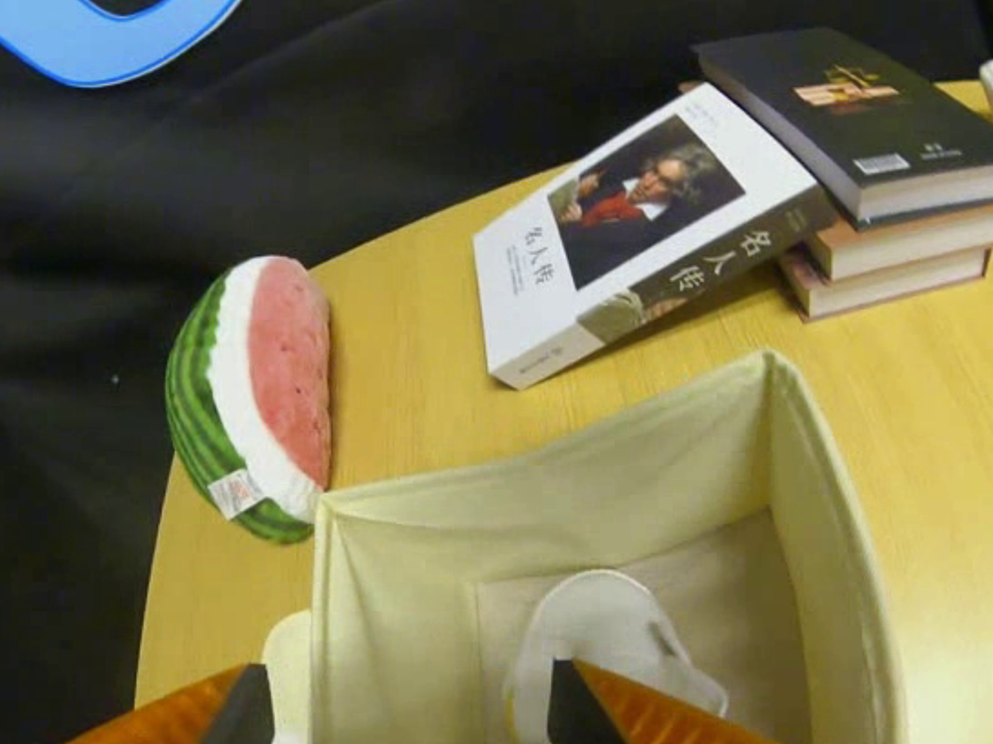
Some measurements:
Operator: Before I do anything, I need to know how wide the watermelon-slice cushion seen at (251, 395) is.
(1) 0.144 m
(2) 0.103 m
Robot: 1
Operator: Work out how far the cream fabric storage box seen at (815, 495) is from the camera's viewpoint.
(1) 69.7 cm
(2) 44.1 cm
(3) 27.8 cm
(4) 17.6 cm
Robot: 4
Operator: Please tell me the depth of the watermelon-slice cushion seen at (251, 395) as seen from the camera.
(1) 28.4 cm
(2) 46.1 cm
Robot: 2
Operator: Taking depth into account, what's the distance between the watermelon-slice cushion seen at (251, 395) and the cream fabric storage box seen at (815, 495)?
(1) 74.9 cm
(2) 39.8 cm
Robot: 2
